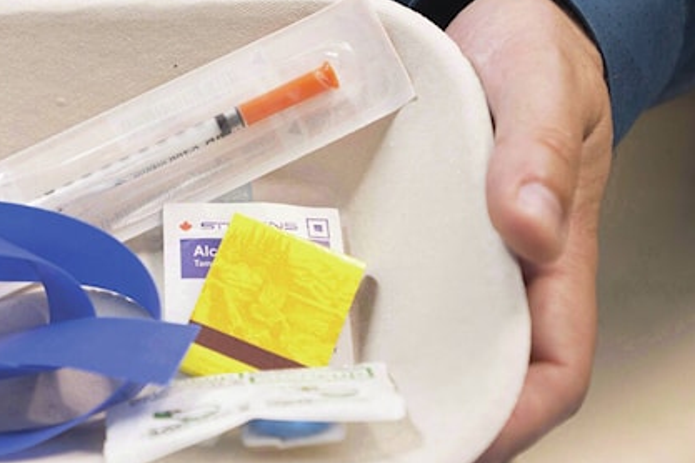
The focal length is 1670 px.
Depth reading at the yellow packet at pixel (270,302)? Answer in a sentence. From the viewpoint of this photo, the yellow packet at pixel (270,302) is 18.3 in away.
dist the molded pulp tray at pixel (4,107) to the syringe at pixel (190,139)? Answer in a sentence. Measured in 3D, the distance from the molded pulp tray at pixel (4,107) to the syringe at pixel (190,139) is 2.2 in.
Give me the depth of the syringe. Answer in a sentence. The estimated depth of the syringe from the camera is 19.7 in.
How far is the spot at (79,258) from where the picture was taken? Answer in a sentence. From the lens, the spot at (79,258) is about 18.8 in away.
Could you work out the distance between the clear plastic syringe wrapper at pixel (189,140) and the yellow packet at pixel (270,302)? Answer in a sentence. In the real scene, the clear plastic syringe wrapper at pixel (189,140) and the yellow packet at pixel (270,302) are separated by 2.4 in, point to point.
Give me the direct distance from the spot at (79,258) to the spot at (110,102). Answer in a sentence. The straight-line distance between the spot at (79,258) and the spot at (110,102) is 2.1 in.
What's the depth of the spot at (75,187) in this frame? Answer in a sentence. Looking through the camera, the spot at (75,187) is about 19.6 in away.
